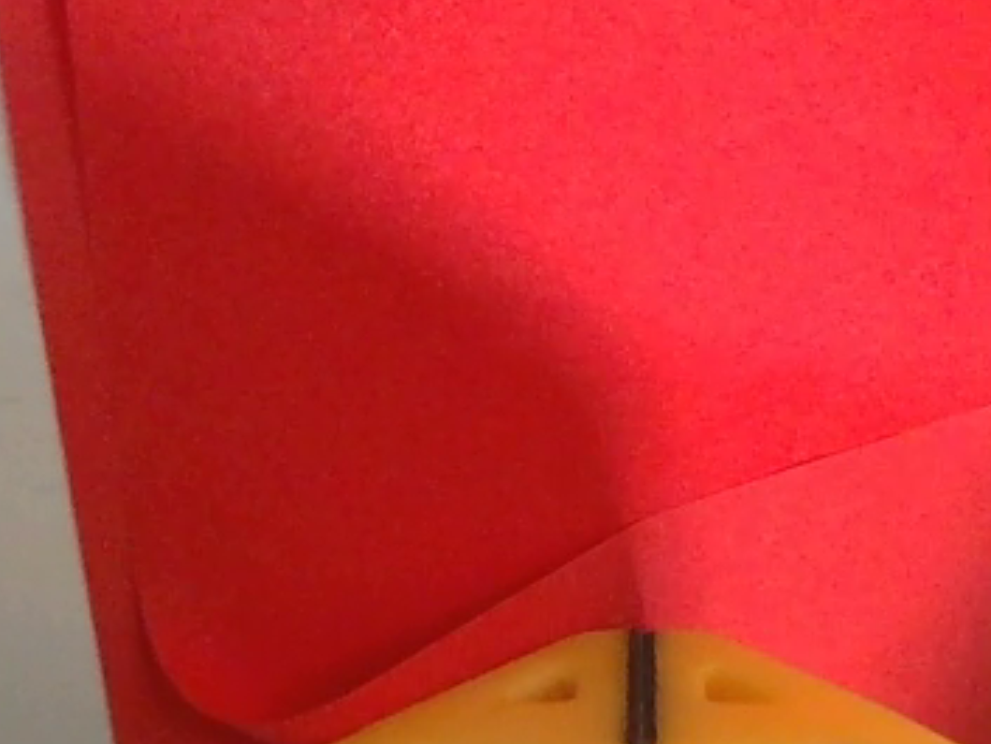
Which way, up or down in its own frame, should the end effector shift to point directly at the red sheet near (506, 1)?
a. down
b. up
b
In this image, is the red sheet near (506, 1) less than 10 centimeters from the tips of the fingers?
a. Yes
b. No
a
